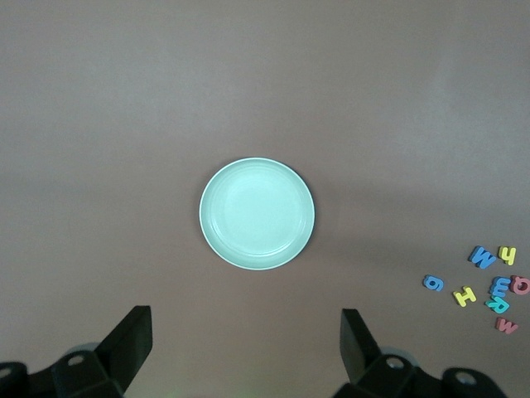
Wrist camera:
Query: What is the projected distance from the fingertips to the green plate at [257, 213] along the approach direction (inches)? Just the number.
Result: 16.3
